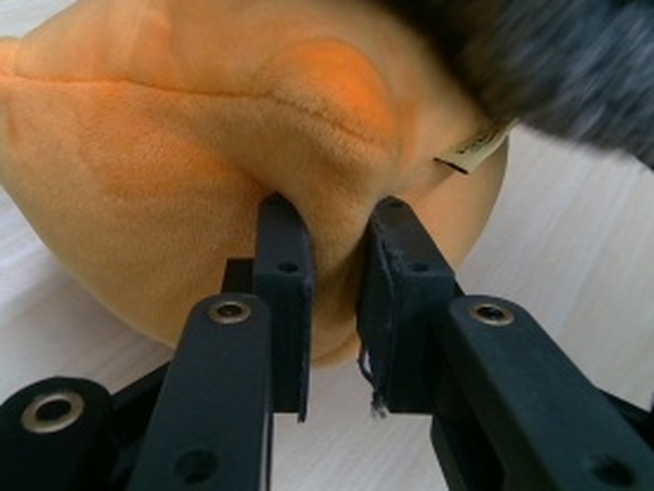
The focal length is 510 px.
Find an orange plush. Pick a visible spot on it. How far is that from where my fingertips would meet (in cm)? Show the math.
Where the fingertips would meet: at (329, 241), depth ≈ 11.4 cm
Orange plush: at (234, 81), depth ≈ 8.8 cm
Ahead = object depth - fingertip depth = 8.8 - 11.4 = -2.6 cm
Right of the fingertips ≈ -1.8 cm
Down from the fingertips ≈ -2.9 cm
Total distance = √(ahead² + right² + down²) = √((-2.6)² + (-1.8)² + (-2.9)²) = 4.3 cm
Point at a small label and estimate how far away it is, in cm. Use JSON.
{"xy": [463, 154], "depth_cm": 10.3}
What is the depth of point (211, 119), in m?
0.092
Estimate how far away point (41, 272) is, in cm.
17.1
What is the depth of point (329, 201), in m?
0.089
